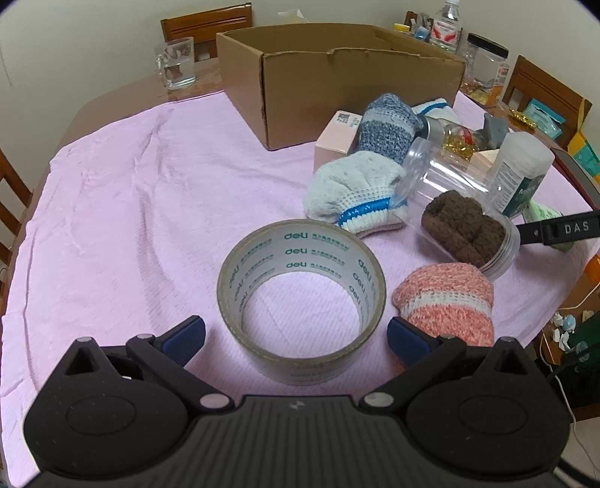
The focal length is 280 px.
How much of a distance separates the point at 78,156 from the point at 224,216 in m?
0.304

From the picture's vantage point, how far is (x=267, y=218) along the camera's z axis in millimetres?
221

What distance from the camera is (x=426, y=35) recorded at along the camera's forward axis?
0.454 metres

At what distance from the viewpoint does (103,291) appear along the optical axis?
6.98 inches

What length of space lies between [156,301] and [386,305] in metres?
0.156

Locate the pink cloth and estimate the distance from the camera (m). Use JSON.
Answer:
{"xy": [150, 210], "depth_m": 0.226}

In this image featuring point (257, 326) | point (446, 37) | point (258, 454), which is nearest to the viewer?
point (258, 454)

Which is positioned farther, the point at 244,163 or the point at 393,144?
the point at 244,163

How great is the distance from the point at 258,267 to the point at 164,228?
102 mm

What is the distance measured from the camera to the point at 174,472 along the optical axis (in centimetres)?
3.4

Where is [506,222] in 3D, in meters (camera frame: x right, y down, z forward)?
(0.149, -0.022, 0.156)

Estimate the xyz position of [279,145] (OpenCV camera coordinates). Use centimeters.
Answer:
(-1.8, -11.3, 28.0)

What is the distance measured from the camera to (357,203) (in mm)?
199

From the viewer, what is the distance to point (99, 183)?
0.255 metres

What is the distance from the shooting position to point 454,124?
0.771ft

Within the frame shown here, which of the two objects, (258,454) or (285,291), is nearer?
(258,454)

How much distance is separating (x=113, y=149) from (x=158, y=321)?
0.279 metres

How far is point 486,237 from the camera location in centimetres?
15.4
